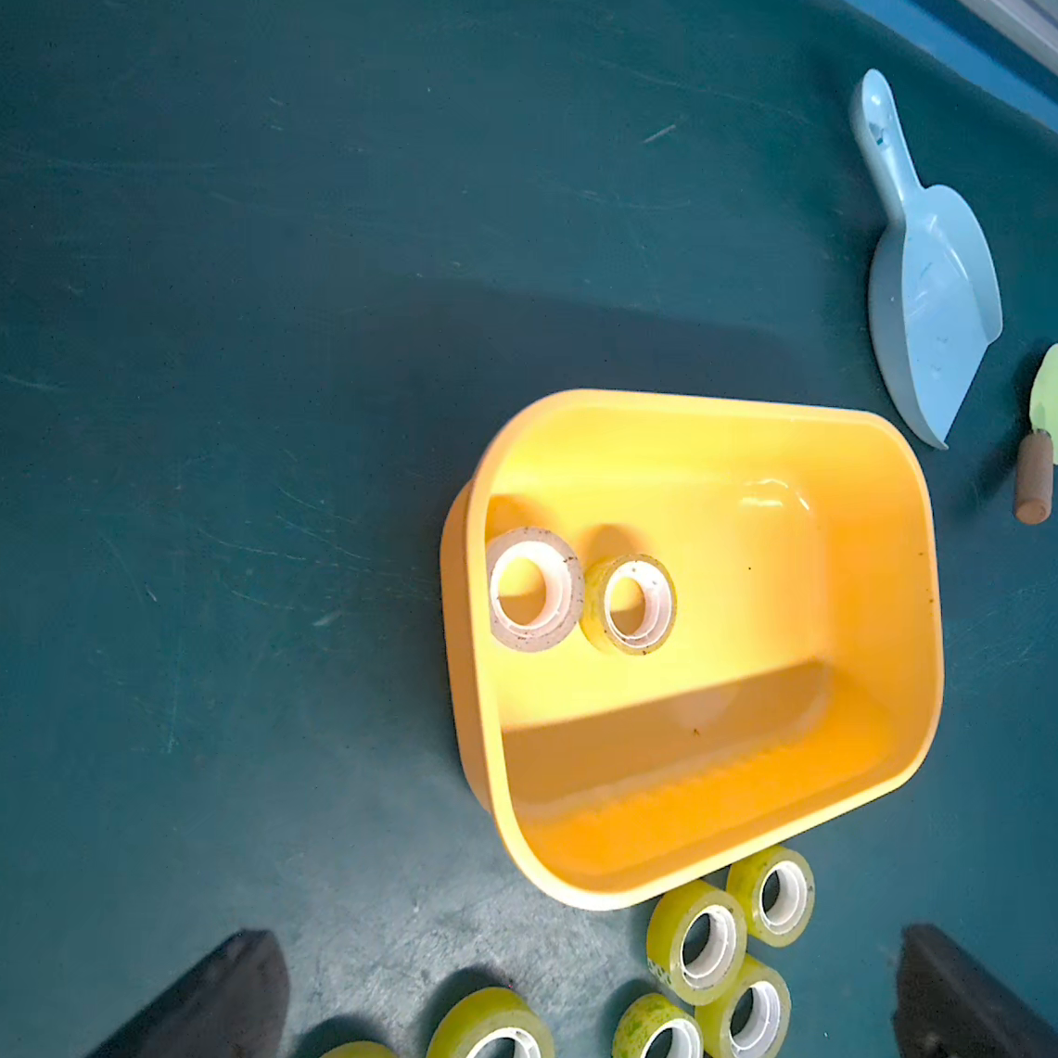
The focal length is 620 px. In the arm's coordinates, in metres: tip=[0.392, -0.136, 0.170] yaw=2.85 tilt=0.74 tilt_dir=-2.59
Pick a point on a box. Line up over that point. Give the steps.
Box: pixel (674, 760)
Spot straight below the gripper: (368, 739)
Offset right in the picture: about 0.143 m
Offset up in the picture: about -0.023 m
Picture right, in the arm's axes = (cos(yaw), sin(yaw)) = (cos(2.85), sin(2.85)) = (-0.958, 0.287)
Picture up, in the arm's axes = (-sin(yaw), cos(yaw)) = (-0.287, -0.958)
Move = offset right * picture right + offset up * picture up = 0.143 * (-0.958, 0.287) + (-0.023) * (-0.287, -0.958) = (-0.130, 0.063) m
Goal = tip + move = (0.392, -0.136) + (-0.130, 0.063) = (0.262, -0.073) m
Length of the move = sqrt((-0.130)^2 + 0.063^2) = 0.144 m
Lined up before moving (within 0.02 m)? 0.144 >= 0.02, so no
